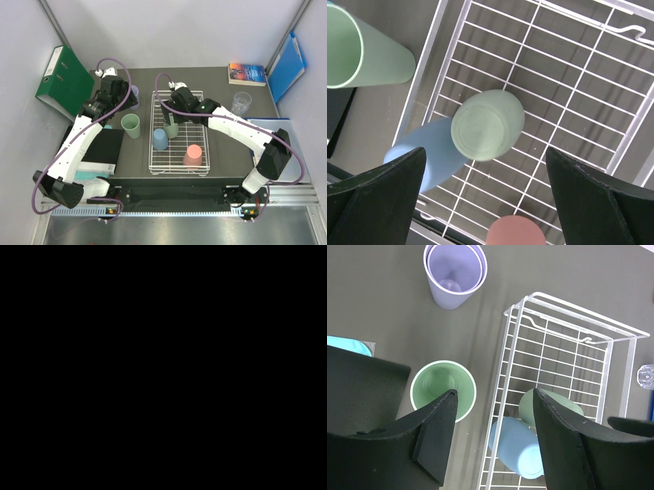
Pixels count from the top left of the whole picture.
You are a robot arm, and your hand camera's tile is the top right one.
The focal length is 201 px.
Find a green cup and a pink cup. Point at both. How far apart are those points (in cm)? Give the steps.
Green cup: pixel (488, 124), depth: about 16.9 cm
Pink cup: pixel (516, 231), depth: about 25.9 cm
Gap in the image plane: about 14.4 cm
Depth gap = 25.9 - 16.9 = 9.0 cm
Straight-line distance = sqrt(gap in the image plane^2 + depth gap^2) = sqrt(14.4^2 + 9.0^2) = 17.0 cm
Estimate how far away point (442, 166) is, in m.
0.204
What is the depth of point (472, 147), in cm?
17.4
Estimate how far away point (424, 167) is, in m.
0.145
